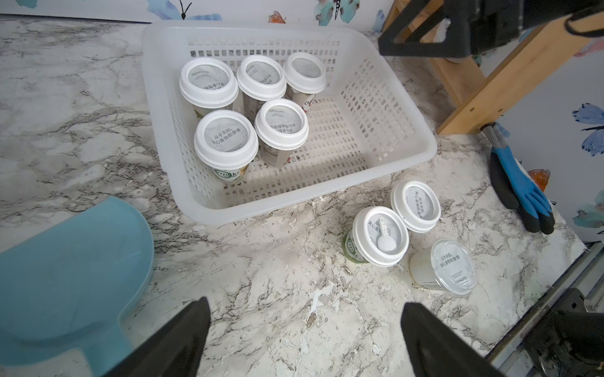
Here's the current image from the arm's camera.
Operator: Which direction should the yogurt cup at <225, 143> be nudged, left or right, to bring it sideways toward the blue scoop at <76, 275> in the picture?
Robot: Left.
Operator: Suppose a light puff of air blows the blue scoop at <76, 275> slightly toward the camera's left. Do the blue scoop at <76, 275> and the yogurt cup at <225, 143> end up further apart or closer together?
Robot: Further apart.
